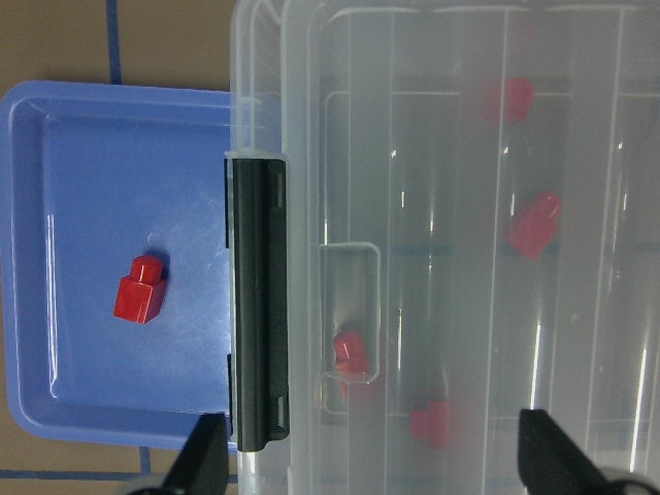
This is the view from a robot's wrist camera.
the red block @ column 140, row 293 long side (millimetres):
60
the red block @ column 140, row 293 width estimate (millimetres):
39
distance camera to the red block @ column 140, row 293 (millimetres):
427
